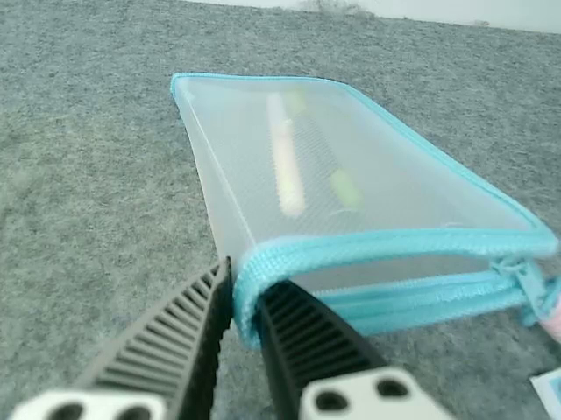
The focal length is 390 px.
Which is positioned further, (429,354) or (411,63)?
(411,63)

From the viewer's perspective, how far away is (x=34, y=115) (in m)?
0.258

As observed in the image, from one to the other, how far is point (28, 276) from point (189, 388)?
0.507ft

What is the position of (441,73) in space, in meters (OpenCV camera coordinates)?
(0.132, -0.112, 0.325)

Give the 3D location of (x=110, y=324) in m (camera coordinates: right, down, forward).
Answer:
(-0.077, 0.052, 0.182)

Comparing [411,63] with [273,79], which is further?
[411,63]

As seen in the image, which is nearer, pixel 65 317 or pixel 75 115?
pixel 65 317

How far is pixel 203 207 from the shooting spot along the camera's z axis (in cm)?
22.4

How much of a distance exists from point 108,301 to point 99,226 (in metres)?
0.045

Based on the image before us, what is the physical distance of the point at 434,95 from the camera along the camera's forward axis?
12.08 inches

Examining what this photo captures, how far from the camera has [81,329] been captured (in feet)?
0.587

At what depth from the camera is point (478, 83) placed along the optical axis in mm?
321

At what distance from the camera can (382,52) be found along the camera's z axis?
1.103ft

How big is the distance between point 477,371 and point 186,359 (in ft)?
0.485

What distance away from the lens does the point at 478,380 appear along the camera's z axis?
0.575ft

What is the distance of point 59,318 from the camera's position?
18.2 centimetres
